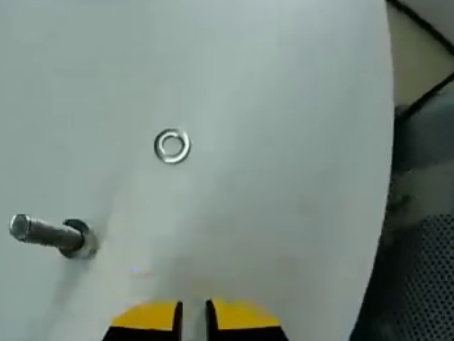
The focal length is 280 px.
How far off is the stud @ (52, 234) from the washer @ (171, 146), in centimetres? 8.1
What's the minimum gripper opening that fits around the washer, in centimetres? 2.0
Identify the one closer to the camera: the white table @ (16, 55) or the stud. stud
